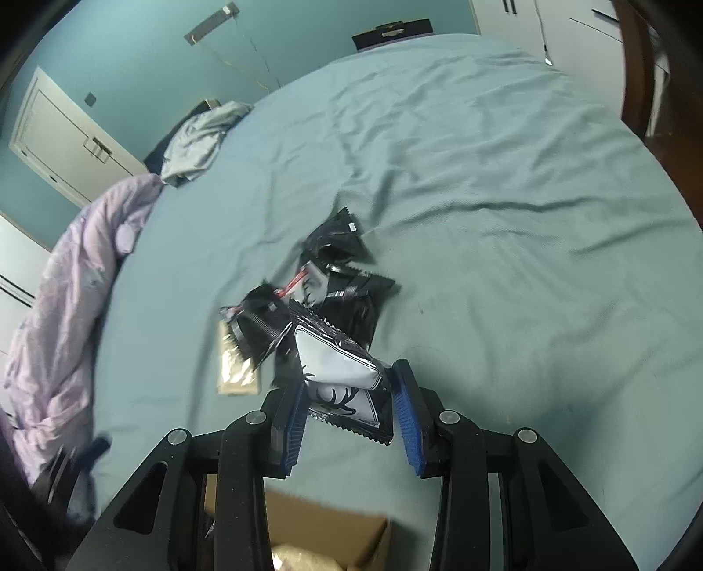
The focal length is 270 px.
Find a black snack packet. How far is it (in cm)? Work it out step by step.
Location: (335, 240)
Edge pixels: (317, 259), (357, 229)
Apparent span = sqrt((357 - 317)**2 + (259 - 229)**2) = 50 px
True span ~ 4.5 cm
Distance from the camera = focal length * true span / apparent span = 270 * 4.5 / 50 = 24.3 cm
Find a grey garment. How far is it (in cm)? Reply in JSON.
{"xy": [191, 151], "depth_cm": 51.6}
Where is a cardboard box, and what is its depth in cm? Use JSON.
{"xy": [301, 522], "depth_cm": 14.0}
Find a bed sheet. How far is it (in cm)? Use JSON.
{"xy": [540, 246], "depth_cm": 17.9}
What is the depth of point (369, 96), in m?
0.368
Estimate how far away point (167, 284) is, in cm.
37.4
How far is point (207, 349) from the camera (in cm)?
27.6
